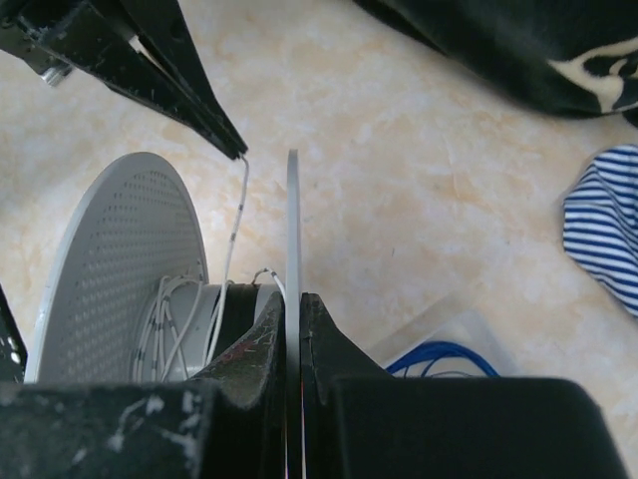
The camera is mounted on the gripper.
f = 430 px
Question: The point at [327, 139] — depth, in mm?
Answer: It's 467 millimeters away.

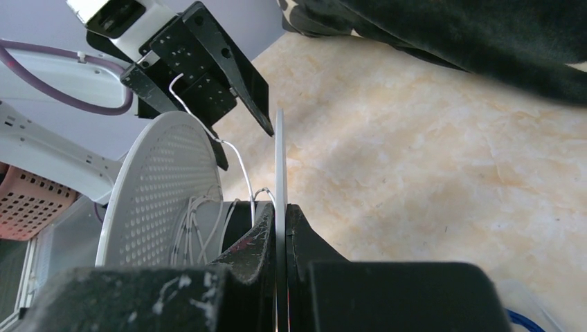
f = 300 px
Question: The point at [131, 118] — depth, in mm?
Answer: It's 780 millimeters away.

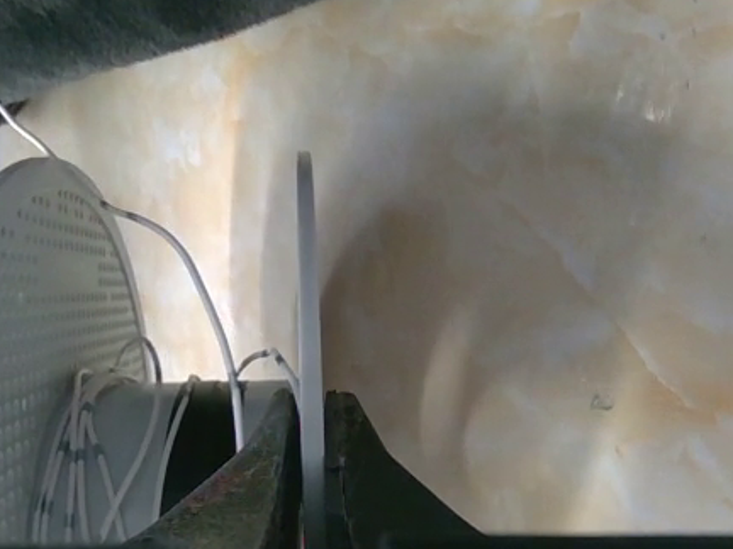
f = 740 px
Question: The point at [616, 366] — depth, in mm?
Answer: It's 183 millimeters away.

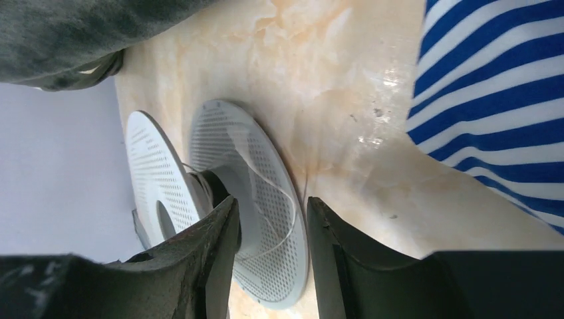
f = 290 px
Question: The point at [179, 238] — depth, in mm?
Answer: It's 89 millimeters away.

